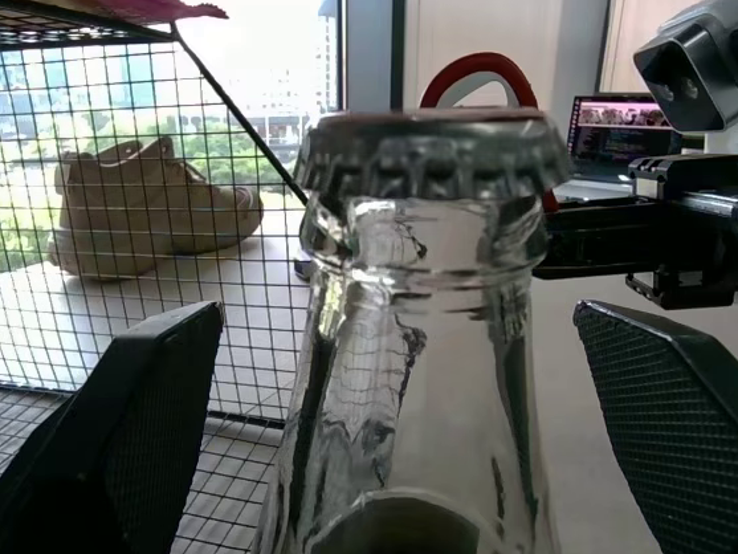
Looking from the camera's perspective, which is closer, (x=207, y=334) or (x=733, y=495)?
(x=733, y=495)

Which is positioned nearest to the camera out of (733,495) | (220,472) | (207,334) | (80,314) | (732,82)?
(733,495)

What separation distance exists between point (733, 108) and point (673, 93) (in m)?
0.021

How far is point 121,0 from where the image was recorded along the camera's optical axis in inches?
7.32

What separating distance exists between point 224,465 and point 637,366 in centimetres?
22.5

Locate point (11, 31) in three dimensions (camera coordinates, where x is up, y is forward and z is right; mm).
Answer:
(104, 213, -151)

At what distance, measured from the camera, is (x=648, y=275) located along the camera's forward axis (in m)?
0.184

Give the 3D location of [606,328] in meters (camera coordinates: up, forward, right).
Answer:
(-0.009, 0.094, 0.042)

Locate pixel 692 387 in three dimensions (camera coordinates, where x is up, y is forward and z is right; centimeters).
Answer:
(-1.5, 7.0, 4.3)

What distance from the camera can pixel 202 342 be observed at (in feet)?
0.284

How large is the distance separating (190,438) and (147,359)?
0.016 metres

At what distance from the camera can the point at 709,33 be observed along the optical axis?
0.167 meters

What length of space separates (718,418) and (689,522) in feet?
0.048

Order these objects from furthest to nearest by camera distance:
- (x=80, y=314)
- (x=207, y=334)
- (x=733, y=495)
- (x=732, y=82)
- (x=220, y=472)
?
(x=80, y=314)
(x=220, y=472)
(x=732, y=82)
(x=207, y=334)
(x=733, y=495)

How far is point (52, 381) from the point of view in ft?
1.071

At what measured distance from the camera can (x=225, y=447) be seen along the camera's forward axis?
0.273 meters

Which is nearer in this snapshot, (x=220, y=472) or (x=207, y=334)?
(x=207, y=334)

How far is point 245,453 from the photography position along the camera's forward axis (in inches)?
10.52

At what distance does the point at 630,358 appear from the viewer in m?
0.085

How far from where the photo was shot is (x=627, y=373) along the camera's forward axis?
0.085 m

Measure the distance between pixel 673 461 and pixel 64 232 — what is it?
54.2 cm

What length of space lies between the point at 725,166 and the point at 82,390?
196 mm
